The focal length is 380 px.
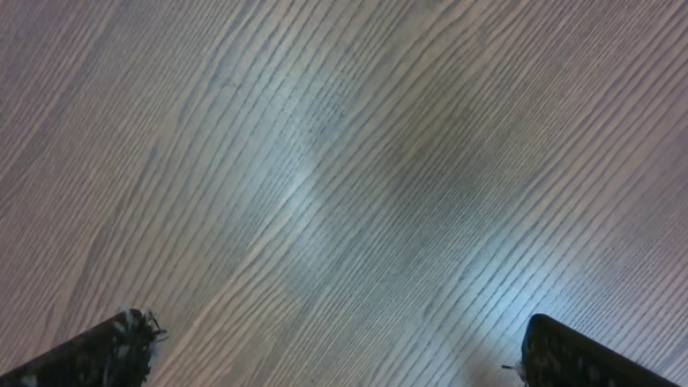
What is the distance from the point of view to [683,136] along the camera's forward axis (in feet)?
1.05

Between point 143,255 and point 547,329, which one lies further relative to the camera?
point 143,255

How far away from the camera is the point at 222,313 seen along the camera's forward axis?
1.166ft

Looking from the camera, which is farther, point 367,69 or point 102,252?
point 102,252

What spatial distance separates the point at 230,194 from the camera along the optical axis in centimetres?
33.6

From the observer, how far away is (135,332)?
83mm

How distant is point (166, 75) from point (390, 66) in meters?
0.19

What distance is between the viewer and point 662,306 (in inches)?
13.56

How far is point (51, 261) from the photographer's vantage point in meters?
0.35

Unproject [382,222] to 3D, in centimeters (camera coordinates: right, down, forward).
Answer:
(3.5, 2.6, 33.7)

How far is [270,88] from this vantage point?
0.32 m

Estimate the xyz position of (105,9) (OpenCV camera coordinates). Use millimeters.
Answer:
(-201, -155, 313)

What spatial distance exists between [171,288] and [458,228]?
0.897ft

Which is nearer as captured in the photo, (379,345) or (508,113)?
(508,113)

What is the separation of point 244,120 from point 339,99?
0.279 feet

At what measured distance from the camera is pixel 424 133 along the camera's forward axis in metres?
0.32

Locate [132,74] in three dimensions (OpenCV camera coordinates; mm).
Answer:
(-183, -103, 321)

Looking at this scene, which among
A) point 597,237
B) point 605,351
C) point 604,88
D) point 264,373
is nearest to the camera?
point 605,351

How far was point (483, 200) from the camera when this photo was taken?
1.090 feet

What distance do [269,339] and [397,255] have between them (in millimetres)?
147

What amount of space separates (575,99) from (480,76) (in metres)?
0.08

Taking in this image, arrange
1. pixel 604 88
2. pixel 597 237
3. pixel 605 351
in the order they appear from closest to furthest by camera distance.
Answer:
pixel 605 351, pixel 604 88, pixel 597 237

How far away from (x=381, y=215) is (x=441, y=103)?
0.11 metres
